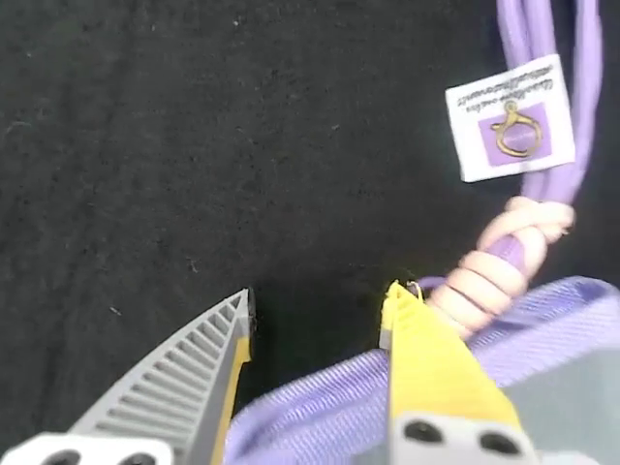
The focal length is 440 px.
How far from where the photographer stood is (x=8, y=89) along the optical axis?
0.586 ft

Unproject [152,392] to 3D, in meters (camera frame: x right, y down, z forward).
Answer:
(-0.033, 0.034, 0.091)

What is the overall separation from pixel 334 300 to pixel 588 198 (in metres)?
0.11

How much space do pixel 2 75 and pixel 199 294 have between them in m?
0.12

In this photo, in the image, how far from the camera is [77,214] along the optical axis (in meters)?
0.17

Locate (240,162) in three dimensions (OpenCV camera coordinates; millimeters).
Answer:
(-27, -27, 174)

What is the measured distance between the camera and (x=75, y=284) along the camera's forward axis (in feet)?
0.55

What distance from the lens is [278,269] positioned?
168 mm

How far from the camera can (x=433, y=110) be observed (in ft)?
0.58

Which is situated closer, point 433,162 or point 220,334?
point 220,334

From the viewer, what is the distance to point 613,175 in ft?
0.57

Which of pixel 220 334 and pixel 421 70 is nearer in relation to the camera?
pixel 220 334

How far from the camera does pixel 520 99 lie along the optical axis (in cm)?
16.4

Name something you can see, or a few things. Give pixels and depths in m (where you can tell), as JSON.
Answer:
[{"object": "pinkish knot", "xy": [504, 243]}, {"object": "small white tag", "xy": [509, 118], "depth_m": 0.167}]

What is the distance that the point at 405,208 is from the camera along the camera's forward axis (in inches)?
6.76

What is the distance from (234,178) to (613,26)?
0.17 metres

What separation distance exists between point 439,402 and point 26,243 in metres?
0.16
